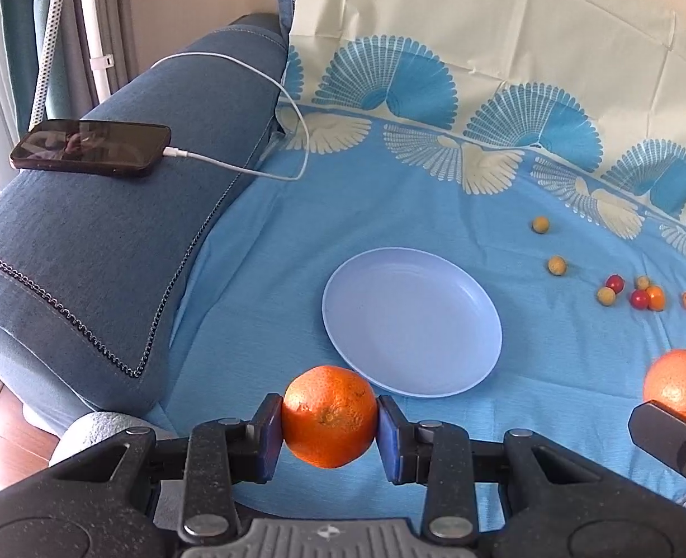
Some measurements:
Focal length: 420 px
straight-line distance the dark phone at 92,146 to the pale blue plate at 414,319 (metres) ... 0.380
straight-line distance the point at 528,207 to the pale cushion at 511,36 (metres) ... 0.315
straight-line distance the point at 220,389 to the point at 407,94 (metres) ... 0.601
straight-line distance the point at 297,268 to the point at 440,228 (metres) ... 0.217
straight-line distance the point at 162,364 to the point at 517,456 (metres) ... 0.354
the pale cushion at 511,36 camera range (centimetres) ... 61.0
